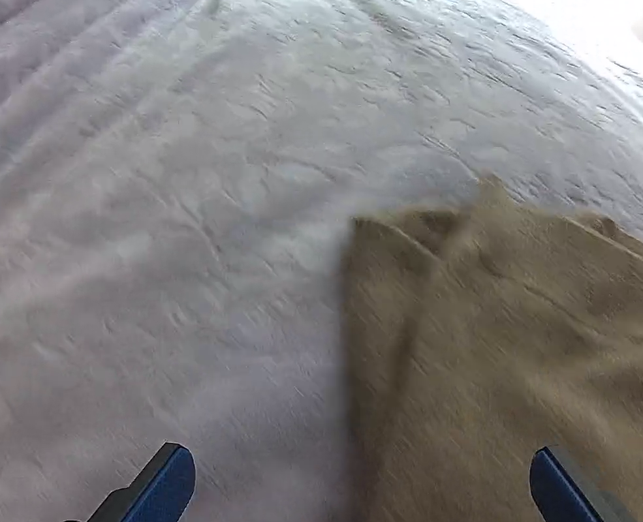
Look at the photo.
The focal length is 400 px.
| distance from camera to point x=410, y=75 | 30.5cm |
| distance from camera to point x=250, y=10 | 38.6cm |
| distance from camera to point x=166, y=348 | 14.0cm |
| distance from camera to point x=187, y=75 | 27.8cm |
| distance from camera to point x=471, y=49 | 36.8cm |
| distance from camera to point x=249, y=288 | 16.0cm |
